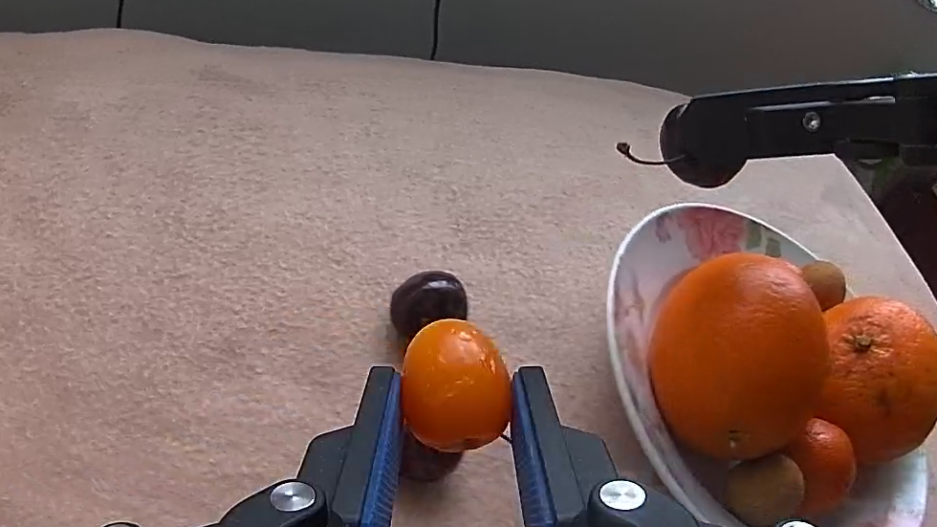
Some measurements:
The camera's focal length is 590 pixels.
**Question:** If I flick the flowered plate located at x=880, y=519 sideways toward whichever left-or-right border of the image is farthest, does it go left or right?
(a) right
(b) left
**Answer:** b

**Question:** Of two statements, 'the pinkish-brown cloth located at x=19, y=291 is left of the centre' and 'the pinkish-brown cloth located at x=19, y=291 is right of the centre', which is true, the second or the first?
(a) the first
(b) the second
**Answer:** a

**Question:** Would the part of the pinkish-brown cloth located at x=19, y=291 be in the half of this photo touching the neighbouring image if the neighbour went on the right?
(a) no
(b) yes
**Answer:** a

